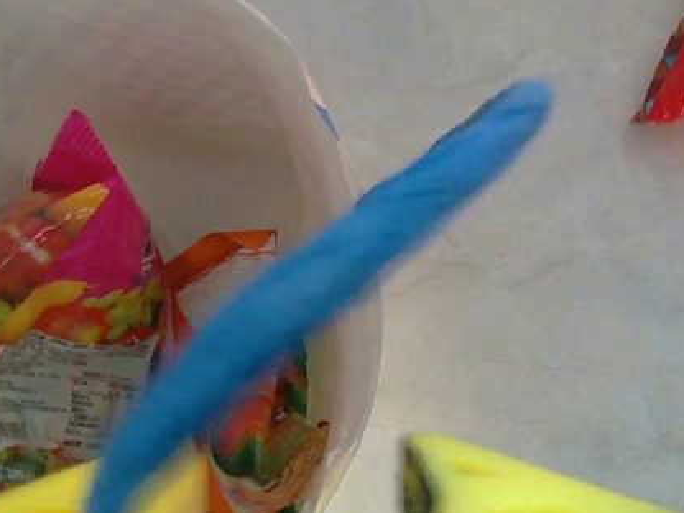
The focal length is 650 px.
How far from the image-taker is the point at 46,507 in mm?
68

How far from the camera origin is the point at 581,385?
37.5 centimetres

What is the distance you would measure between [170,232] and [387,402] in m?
0.179

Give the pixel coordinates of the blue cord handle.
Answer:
[313,278]

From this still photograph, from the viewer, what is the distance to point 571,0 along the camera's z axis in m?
0.433

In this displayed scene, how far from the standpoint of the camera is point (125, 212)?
0.234 meters

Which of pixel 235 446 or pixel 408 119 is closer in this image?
pixel 235 446

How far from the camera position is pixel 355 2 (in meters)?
0.457

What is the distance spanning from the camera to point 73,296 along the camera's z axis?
24.8cm

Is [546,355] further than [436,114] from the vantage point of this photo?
No

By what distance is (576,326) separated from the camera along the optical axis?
383 millimetres

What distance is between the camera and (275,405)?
0.316 meters

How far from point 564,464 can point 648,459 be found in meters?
0.043

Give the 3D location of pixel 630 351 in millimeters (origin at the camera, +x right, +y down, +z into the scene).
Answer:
(160, 52, 375)

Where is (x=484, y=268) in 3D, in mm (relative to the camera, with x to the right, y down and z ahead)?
(85, 7, 398)

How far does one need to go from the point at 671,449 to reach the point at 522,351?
0.089 m

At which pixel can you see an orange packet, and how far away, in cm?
[267, 434], 28.2 cm

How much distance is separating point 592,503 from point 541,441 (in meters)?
0.319

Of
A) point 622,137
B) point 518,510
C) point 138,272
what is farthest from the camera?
point 622,137
